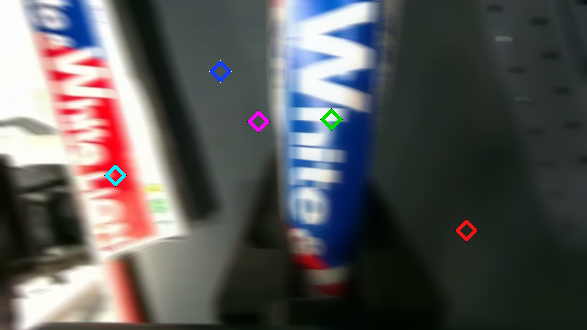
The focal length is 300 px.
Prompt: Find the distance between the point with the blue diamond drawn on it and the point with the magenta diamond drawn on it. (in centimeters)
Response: around 4.0 centimetres

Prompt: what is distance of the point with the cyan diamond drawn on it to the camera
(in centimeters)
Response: around 12.5 centimetres

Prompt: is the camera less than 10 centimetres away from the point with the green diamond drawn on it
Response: yes

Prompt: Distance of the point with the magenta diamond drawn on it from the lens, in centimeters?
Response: around 19.4 centimetres

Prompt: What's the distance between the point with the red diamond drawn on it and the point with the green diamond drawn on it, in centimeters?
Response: around 20.6 centimetres

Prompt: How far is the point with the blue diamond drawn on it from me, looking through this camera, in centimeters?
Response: around 19.3 centimetres

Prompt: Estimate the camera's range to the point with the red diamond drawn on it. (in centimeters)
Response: around 22.0 centimetres

